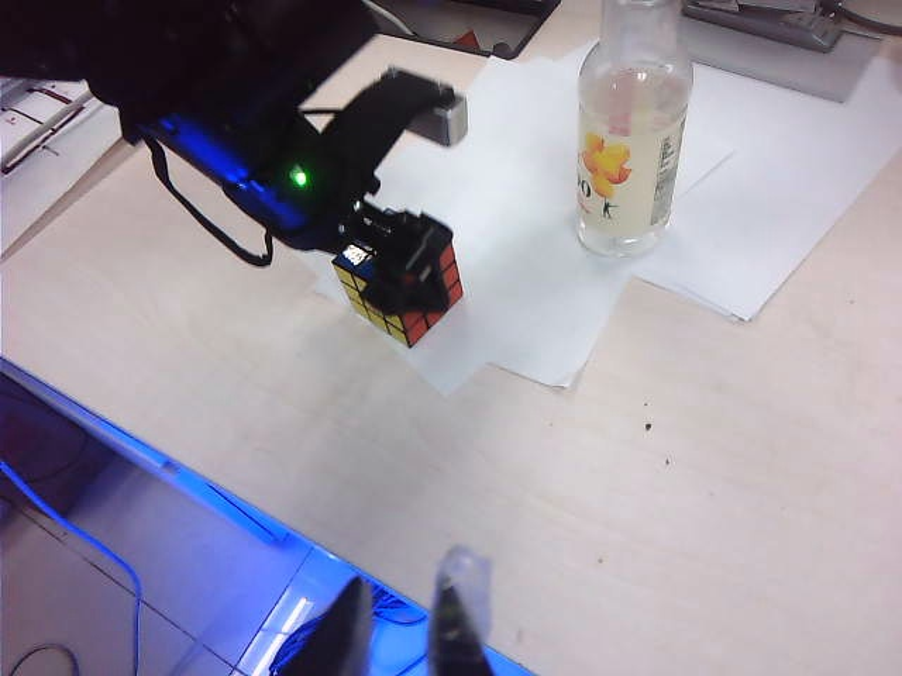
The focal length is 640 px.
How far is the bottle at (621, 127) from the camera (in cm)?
37.2
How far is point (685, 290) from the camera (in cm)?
43.4
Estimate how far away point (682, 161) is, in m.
0.500
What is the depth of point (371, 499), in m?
0.384
